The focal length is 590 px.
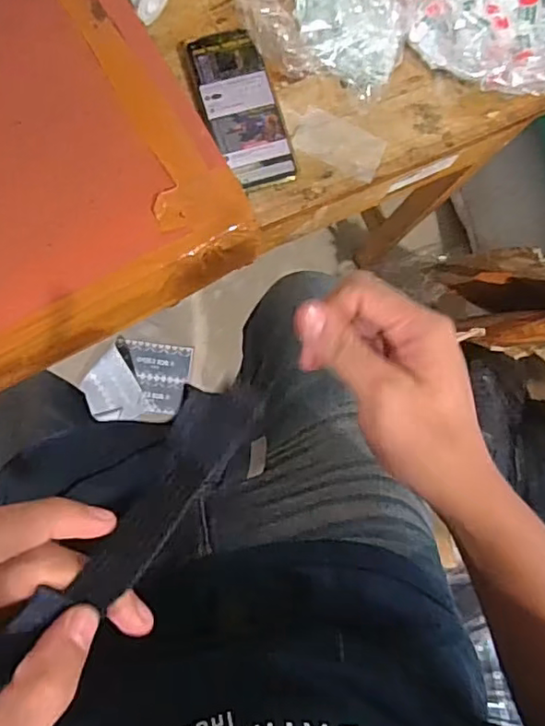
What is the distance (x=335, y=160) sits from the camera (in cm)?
60.0

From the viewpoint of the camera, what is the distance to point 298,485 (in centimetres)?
53.4

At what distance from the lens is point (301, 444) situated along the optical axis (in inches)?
21.93

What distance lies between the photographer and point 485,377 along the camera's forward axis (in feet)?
3.472

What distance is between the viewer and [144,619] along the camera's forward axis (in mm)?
253

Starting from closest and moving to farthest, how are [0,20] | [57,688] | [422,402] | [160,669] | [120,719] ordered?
[57,688] → [422,402] → [120,719] → [160,669] → [0,20]

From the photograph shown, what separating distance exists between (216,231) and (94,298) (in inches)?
4.07

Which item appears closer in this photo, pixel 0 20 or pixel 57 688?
pixel 57 688

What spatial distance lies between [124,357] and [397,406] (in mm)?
1025

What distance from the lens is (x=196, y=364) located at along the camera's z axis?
50.98 inches

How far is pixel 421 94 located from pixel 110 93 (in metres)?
0.340

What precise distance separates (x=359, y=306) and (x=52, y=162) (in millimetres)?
268

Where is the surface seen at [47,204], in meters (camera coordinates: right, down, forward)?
(-0.171, -0.120, 0.436)

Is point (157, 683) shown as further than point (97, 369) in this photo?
No

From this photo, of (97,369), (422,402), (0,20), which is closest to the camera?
(422,402)

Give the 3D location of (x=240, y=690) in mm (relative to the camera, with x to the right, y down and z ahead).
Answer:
(-19, 188, 341)

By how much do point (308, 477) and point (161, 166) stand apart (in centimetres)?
29.6

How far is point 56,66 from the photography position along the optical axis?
1.439ft

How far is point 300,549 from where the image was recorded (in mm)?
488

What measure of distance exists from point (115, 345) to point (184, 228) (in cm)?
86.1

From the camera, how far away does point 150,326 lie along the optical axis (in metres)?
1.266

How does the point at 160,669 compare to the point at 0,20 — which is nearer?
the point at 160,669

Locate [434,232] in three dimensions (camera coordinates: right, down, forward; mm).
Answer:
(387, -314, 1414)
